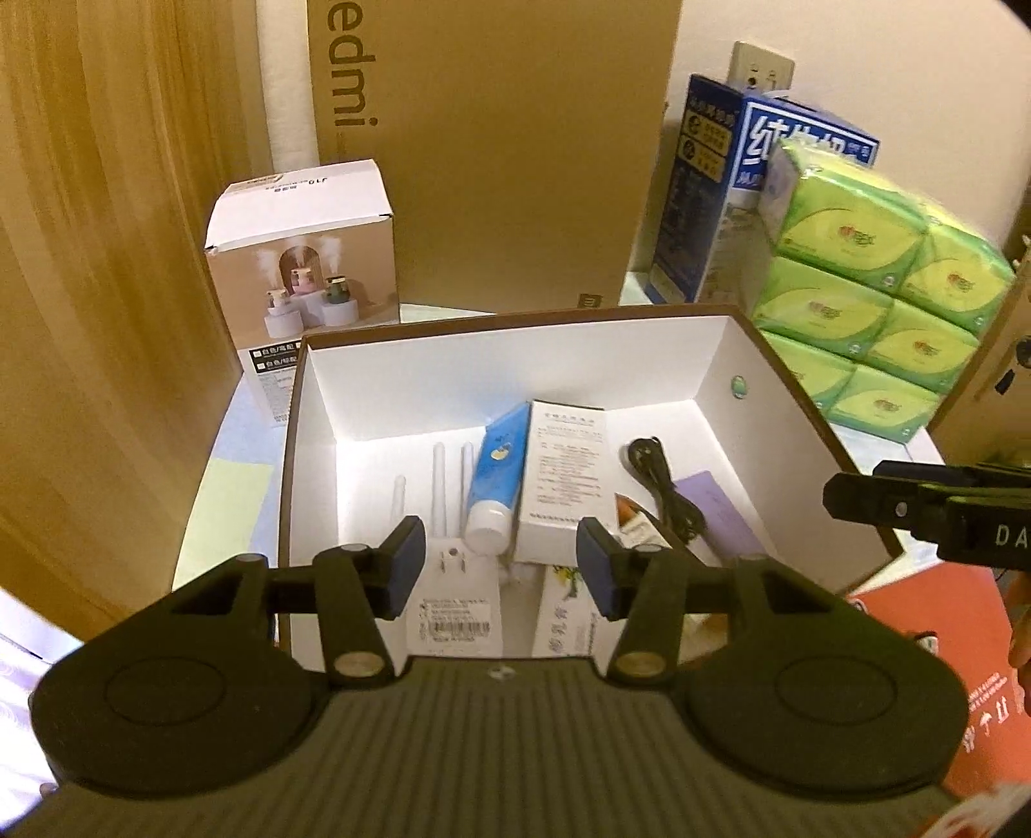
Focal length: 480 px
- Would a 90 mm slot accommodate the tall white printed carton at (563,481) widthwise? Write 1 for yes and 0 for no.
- 1
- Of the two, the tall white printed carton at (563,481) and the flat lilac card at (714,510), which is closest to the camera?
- The tall white printed carton is nearer.
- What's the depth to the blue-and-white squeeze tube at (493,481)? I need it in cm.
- It's roughly 31.9 cm from the lens.
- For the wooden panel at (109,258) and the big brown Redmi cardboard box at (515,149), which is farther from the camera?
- My answer is the big brown Redmi cardboard box.
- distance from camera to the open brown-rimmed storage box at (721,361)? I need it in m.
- It's roughly 0.391 m from the lens.
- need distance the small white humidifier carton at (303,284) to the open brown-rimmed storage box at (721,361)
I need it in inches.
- It's about 13.5 in.
